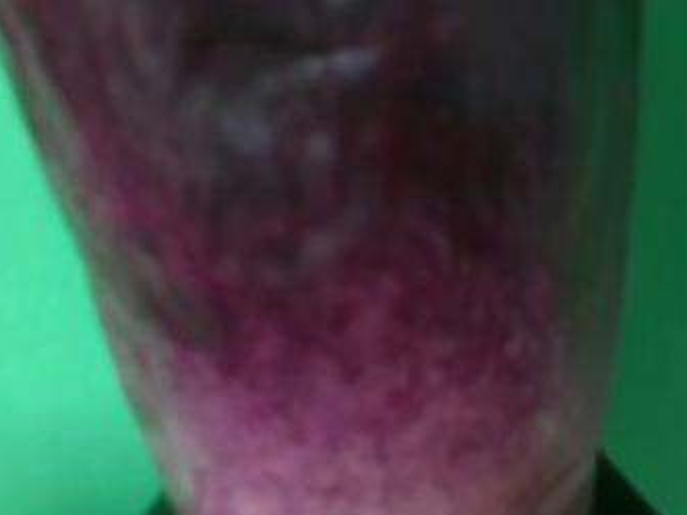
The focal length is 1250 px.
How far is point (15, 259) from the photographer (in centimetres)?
12.6

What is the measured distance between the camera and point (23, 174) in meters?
0.122

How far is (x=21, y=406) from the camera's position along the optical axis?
0.134 m

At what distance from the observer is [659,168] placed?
0.122 meters

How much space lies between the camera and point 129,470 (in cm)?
13.8

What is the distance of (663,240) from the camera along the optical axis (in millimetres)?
126

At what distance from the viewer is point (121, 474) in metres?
0.139

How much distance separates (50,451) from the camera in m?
0.137

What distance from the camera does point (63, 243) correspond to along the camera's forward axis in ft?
0.411
